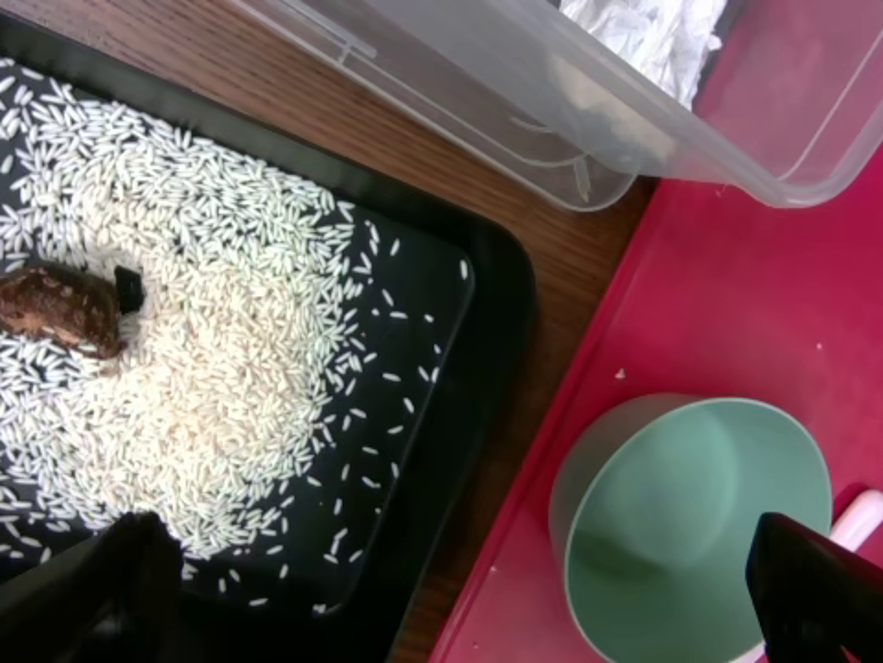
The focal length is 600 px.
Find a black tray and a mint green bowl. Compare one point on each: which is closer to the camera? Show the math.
Black tray: at (482, 312), depth: about 23.4 cm
Mint green bowl: at (687, 463), depth: about 27.6 cm
Depths: 23.4 < 27.6
Closer: black tray
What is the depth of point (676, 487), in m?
0.28
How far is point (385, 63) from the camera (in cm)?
21.2
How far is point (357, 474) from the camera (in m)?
0.24
